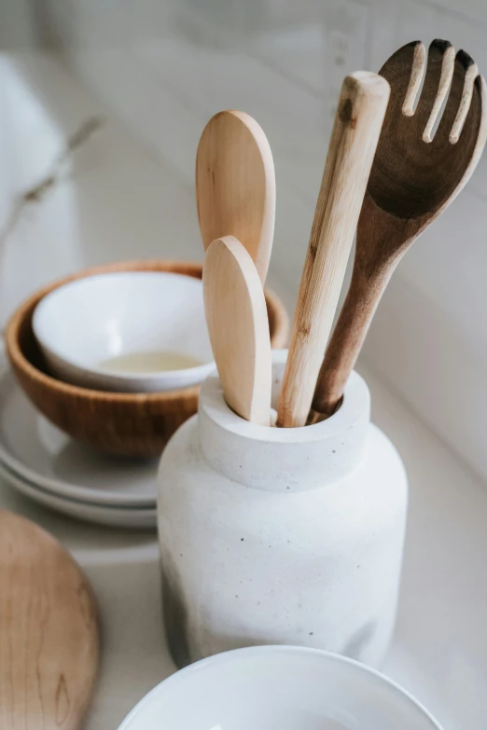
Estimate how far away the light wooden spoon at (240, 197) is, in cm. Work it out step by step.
Opposite edges: (261, 128), (261, 281)
True span across the view: about 6.5 cm
Span in the image = 281 - 128 = 153 px
Focal length: about 760 px
Depth = focal length * true span / span in the image = 760 * 6.5 / 153 = 32.3 cm
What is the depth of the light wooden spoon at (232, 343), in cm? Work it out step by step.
Opposite edges: (224, 236), (255, 424)
True span across the view: about 7.8 cm
Span in the image = sqrt((255 - 224)^2 + (424 - 236)^2) = 191 px
Depth = focal length * true span / span in the image = 760 * 7.8 / 191 = 31.0 cm
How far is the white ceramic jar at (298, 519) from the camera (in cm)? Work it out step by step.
Opposite edges: (355, 371), (355, 660)
True span across the view: about 12.9 cm
Span in the image = 660 - 371 = 289 px
Depth = focal length * true span / span in the image = 760 * 12.9 / 289 = 33.9 cm
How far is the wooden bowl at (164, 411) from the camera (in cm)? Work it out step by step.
Opposite edges: (3, 340), (287, 340)
True span across the view: about 17.3 cm
Span in the image = 287 - 3 = 284 px
Depth = focal length * true span / span in the image = 760 * 17.3 / 284 = 46.3 cm
